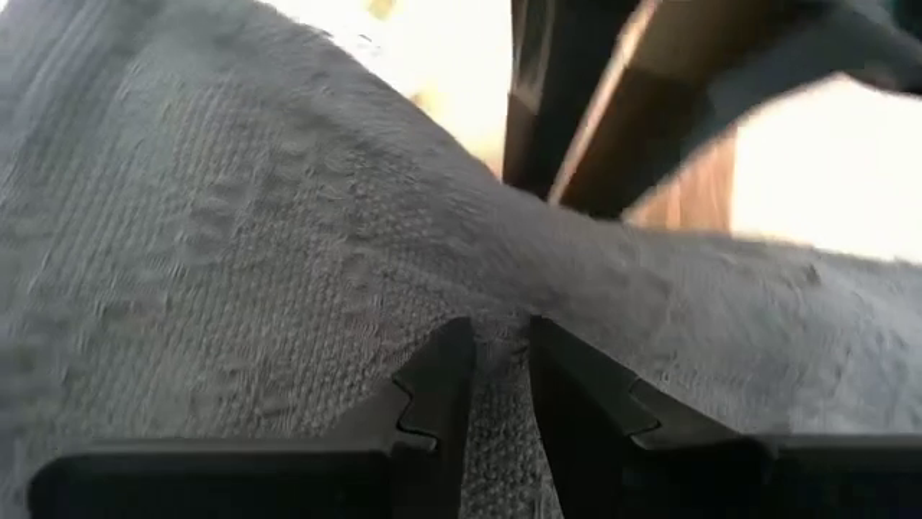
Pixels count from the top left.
Lateral offset, tool tip to the cloth seen at (257,225) in cm? Just the number. Count right as positive.
Answer: -5.9
The cloth seen at (257,225): how far above or below the gripper axis, as the wrist camera sees it in cm? Just the number. Positive means up.
Answer: +2.5
What's the depth to the cloth seen at (257,225) in cm? Just the number.
Answer: 11.2
